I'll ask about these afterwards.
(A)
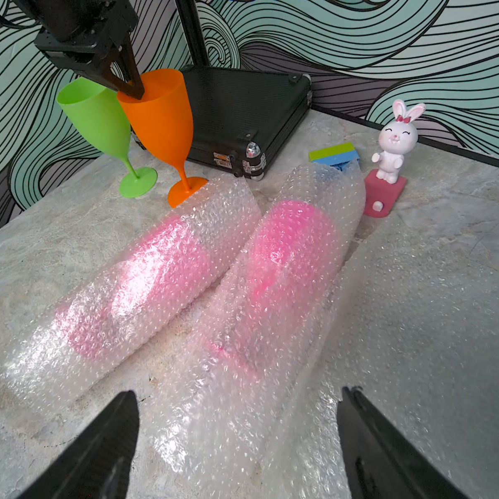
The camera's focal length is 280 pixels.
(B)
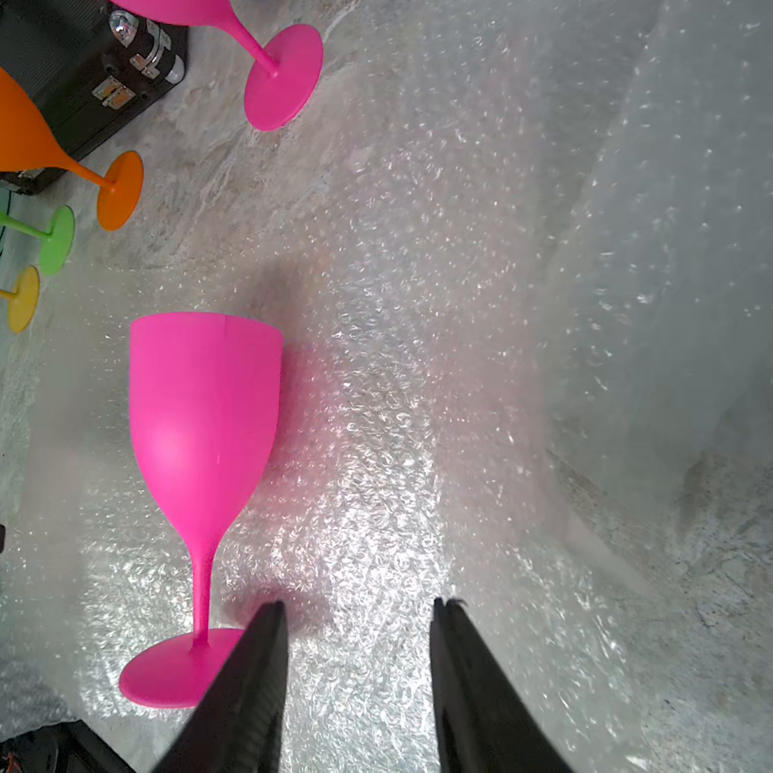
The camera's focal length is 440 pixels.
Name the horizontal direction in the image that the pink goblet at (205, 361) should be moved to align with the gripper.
right
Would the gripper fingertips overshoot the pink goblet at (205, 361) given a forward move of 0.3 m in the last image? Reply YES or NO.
YES
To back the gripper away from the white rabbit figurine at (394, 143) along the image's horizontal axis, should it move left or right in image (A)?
left
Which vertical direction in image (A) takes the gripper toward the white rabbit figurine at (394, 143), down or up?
up
